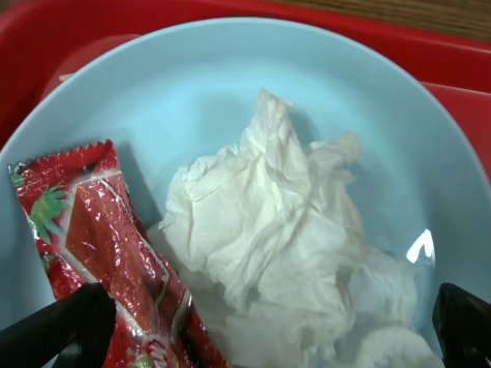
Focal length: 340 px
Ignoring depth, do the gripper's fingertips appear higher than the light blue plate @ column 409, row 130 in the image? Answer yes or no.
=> no
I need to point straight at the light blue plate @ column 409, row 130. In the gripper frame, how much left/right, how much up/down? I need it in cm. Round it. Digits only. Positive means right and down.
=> (5, -3)
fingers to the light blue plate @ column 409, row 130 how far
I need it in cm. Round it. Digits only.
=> 8
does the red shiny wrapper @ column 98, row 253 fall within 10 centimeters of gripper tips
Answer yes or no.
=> yes
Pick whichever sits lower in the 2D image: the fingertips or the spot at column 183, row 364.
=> the spot at column 183, row 364
